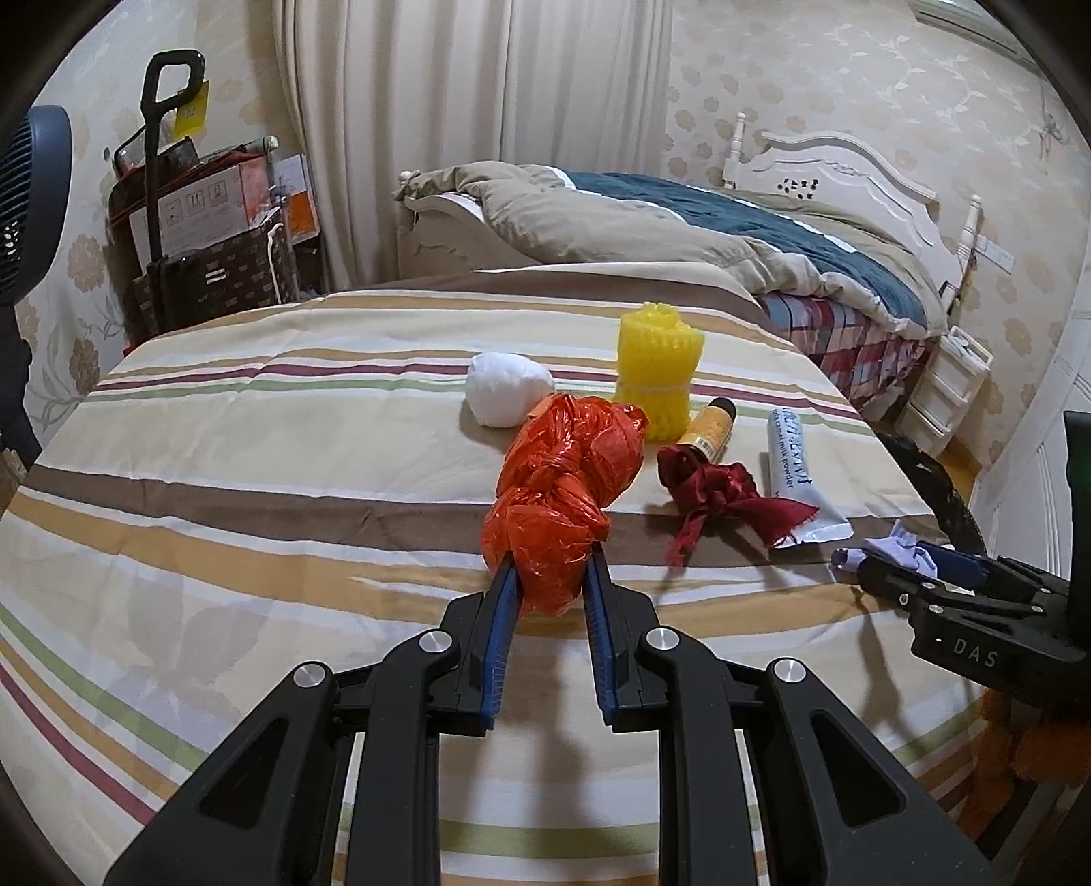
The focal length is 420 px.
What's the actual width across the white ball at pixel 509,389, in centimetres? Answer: Somewhere near 5.0 cm.
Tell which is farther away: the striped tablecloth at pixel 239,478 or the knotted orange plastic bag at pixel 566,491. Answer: The striped tablecloth sits farther back.
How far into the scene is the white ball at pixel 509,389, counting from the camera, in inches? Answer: That's 8.5 in.
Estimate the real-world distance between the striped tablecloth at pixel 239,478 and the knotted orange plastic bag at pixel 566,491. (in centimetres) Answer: It's about 19.5 cm.
